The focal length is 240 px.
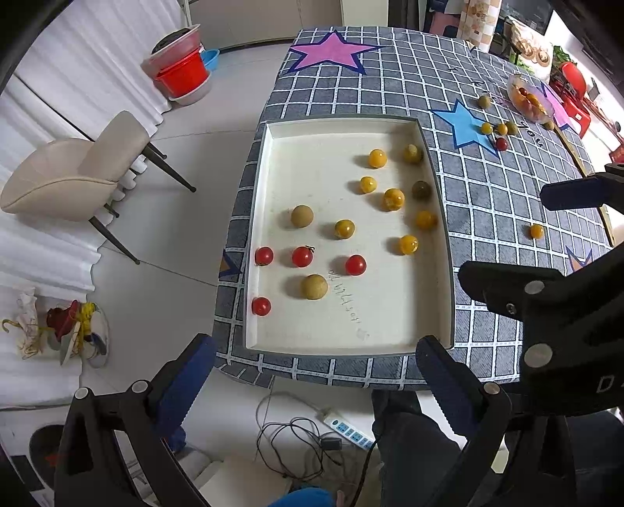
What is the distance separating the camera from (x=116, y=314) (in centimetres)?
92.4

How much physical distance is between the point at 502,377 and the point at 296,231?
0.314 metres

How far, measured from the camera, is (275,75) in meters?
1.135

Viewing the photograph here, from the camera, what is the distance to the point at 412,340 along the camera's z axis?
234 millimetres

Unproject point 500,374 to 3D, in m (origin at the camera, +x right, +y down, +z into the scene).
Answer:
(0.227, 0.132, 0.204)

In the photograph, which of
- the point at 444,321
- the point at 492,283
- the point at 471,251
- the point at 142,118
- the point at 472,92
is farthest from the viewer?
the point at 142,118

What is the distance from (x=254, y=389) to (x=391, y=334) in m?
0.723

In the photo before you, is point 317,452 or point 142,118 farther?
point 142,118

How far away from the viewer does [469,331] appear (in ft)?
0.748

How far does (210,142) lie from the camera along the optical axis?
1.055 m

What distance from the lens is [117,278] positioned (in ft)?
3.175

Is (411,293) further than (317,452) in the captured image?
No

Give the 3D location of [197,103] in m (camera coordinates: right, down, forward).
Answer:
(-0.757, -1.055, 1.168)

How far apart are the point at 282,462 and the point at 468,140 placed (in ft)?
3.604

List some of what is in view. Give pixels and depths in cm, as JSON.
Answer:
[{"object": "cream tray", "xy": [273, 163], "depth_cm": 30.3}]

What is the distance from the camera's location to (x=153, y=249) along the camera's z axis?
0.963 m

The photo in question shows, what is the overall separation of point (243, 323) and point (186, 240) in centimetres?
88.2

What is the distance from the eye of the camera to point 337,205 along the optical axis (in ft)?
0.905
